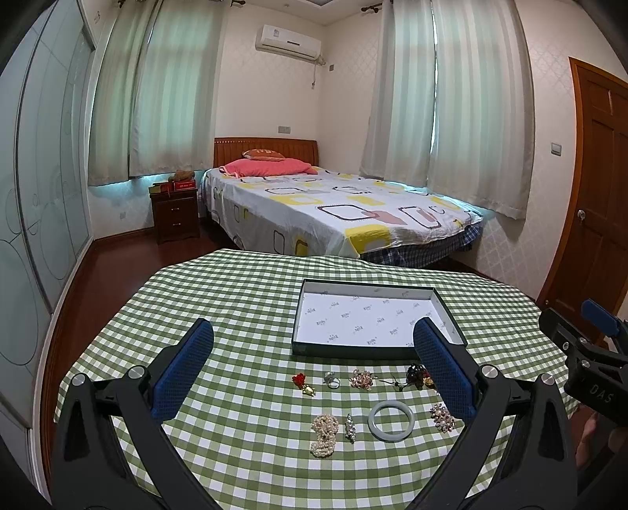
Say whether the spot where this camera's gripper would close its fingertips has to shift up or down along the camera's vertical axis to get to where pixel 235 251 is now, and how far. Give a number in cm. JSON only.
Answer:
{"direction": "up", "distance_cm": 4.0}

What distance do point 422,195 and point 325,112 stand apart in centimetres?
186.4

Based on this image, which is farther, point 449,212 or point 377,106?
point 377,106

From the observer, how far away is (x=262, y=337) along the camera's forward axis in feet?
1.407

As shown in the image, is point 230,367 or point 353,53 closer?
point 230,367

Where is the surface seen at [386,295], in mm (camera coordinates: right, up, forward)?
(179, -105, 573)

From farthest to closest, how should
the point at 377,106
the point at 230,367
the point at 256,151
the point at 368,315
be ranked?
the point at 256,151
the point at 377,106
the point at 368,315
the point at 230,367

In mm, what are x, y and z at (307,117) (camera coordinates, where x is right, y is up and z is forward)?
(-85, 1797, 2853)

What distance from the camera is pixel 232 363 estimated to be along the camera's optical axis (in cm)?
36.3

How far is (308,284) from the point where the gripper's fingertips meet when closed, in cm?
44.5

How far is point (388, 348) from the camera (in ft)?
1.231

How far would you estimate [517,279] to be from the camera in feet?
4.576

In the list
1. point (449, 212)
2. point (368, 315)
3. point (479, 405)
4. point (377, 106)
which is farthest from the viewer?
point (377, 106)

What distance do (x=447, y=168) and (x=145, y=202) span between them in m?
2.846

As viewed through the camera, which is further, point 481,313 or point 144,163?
point 144,163

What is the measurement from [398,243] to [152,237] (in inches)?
91.49

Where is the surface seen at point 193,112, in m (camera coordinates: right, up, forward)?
(-1.228, 1.433, 1.929)

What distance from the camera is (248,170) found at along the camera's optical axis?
211.8 centimetres

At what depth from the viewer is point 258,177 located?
201.1 cm

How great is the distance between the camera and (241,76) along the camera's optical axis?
2130 mm

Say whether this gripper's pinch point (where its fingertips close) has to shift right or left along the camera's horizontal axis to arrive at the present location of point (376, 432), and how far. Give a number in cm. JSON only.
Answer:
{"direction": "right", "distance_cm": 8.4}

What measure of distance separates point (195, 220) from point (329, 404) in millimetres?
2208

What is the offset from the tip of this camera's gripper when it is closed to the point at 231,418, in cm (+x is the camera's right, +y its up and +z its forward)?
(-11.6, -19.6, 13.7)

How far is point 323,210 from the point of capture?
1026mm

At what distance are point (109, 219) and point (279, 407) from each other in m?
2.612

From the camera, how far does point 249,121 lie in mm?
2434

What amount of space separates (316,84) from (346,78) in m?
0.513
